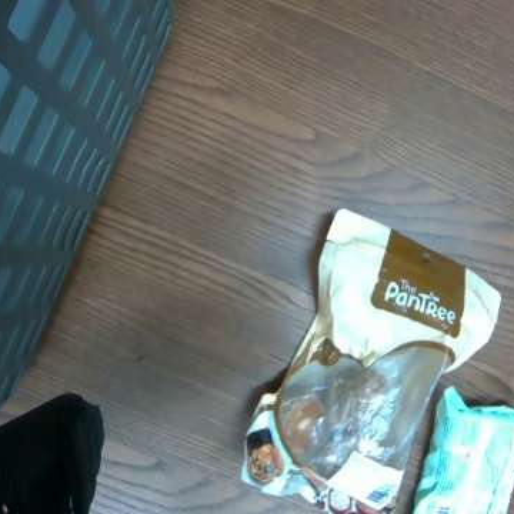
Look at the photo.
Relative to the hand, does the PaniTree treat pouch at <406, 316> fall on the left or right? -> Should be right.
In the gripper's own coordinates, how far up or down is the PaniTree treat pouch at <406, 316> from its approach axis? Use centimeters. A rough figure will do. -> It's 11 centimeters down.
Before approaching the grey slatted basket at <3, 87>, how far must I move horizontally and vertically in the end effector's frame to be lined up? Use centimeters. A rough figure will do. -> Shift 11 centimeters left and 5 centimeters up.
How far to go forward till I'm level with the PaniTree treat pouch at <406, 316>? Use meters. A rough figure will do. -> 0.21 meters from the fingertips.
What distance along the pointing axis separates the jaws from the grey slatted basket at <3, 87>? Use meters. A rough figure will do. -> Roughly 0.10 meters.
